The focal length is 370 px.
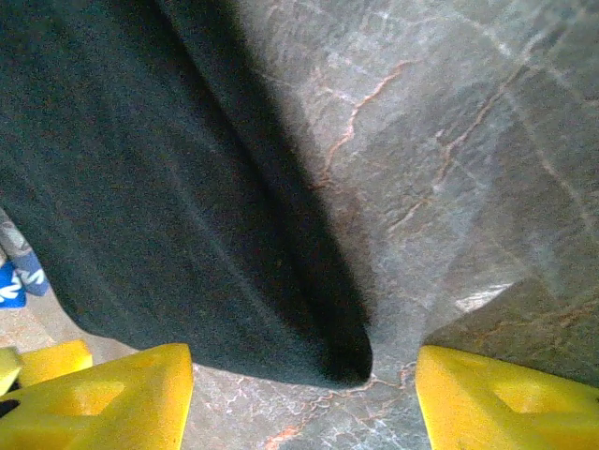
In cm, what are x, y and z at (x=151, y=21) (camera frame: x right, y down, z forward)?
(-3.5, -4.6, 8.3)

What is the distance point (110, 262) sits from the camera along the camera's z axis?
0.173m

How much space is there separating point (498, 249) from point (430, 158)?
0.020 m

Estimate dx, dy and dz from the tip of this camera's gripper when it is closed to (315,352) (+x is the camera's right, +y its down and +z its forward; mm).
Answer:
(3, 1, 8)

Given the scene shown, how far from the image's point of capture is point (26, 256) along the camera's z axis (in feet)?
1.221

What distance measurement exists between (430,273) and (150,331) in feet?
0.533

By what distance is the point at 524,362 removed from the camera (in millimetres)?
74

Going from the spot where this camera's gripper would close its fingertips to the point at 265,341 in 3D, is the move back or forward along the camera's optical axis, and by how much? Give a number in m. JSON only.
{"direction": "forward", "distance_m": 0.024}

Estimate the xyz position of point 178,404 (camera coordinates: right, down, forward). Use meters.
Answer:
(-0.029, 0.042, 0.084)

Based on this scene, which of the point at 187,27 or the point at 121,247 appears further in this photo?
the point at 121,247

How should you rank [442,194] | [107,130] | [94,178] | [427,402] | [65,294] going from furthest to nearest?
[65,294] > [94,178] > [107,130] > [427,402] > [442,194]

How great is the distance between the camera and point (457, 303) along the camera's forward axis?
76 millimetres

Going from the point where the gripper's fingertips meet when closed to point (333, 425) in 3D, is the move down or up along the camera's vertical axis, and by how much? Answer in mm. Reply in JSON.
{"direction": "down", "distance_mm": 42}

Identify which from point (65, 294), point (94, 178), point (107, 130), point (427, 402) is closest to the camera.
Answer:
point (427, 402)

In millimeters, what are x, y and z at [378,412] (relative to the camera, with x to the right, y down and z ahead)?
(24, 60, 115)

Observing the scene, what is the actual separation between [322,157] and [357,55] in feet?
0.074

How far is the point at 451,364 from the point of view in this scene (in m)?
0.077

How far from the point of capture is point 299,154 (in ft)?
0.273

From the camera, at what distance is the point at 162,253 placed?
14.0 centimetres

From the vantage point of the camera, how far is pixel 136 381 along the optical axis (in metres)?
0.071

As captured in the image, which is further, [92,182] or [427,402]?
[92,182]

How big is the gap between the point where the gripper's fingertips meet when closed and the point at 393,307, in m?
0.026

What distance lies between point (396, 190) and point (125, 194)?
0.103 m

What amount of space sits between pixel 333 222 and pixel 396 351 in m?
0.039

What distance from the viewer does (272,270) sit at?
9.6 centimetres
